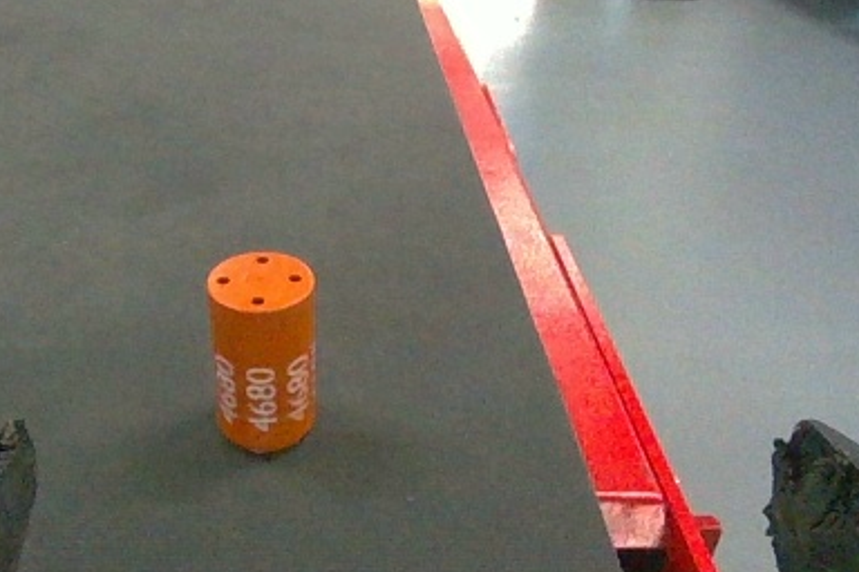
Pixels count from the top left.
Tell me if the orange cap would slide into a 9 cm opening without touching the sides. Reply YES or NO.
YES
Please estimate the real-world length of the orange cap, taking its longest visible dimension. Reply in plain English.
In the real world, the longest dimension of the orange cap is about 8.9 cm.
